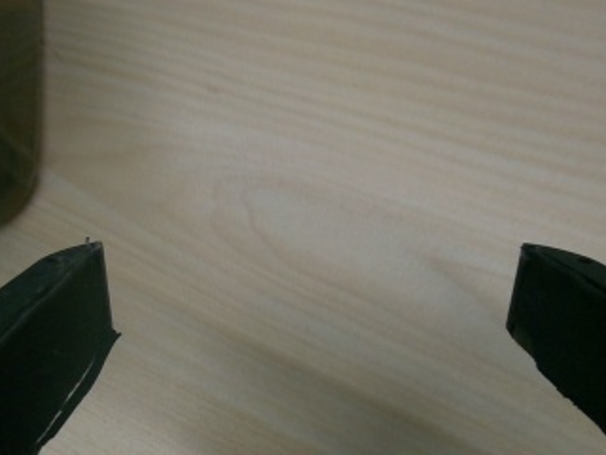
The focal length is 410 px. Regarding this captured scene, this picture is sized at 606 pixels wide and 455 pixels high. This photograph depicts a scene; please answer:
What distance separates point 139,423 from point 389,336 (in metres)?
0.08

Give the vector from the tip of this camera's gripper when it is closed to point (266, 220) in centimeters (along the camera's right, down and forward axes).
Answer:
(-1.4, -0.9, 3.8)

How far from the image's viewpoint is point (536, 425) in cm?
12.4

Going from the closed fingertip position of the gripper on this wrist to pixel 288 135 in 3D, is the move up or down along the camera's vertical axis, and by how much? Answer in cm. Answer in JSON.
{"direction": "up", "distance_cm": 4.3}

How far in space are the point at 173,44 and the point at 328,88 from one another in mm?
79

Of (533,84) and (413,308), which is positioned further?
(533,84)

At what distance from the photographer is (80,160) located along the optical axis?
16.6 cm

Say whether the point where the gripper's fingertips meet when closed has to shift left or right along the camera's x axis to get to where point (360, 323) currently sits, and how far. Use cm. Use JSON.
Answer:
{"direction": "right", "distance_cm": 1.8}

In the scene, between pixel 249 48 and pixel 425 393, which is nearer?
pixel 425 393

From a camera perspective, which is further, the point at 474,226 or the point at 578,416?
the point at 474,226

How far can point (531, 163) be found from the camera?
0.517 feet

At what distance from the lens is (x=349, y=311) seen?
5.33 inches

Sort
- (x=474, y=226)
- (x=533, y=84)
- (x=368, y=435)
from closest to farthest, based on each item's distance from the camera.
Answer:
(x=368, y=435), (x=474, y=226), (x=533, y=84)

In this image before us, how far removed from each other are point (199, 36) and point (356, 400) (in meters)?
0.17

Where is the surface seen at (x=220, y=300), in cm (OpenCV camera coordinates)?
(-2.9, 2.5, 14.1)

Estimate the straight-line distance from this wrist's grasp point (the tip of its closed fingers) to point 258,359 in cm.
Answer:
4.4

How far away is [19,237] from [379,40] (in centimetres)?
17.0

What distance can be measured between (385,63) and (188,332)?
5.31 inches

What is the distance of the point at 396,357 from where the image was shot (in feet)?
0.43

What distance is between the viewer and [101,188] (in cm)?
16.0

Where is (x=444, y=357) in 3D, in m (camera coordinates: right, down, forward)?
(0.043, 0.040, 0.130)

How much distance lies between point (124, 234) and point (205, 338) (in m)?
0.05

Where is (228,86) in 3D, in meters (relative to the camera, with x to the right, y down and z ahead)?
(-0.033, -0.061, 0.177)

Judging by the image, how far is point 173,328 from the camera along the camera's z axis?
0.451ft

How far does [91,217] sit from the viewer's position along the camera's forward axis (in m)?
0.15

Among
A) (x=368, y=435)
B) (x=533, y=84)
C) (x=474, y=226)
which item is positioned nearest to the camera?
(x=368, y=435)

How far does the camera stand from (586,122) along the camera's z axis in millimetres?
164
